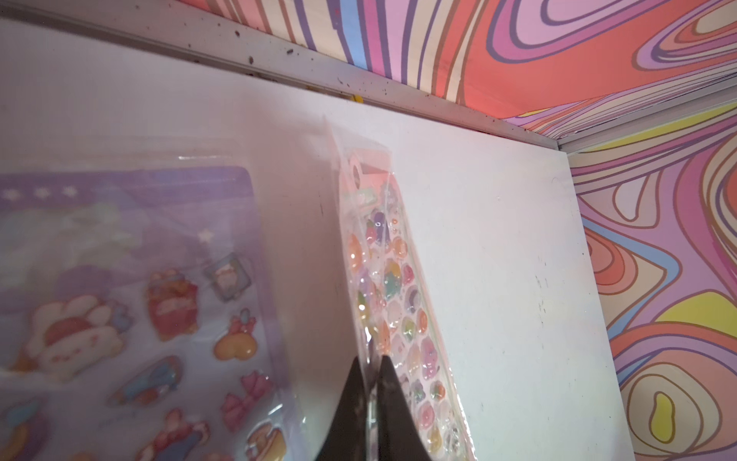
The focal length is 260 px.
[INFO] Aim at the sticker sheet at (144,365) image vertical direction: up
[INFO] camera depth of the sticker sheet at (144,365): 71 millimetres
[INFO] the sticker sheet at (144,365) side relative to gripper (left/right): left
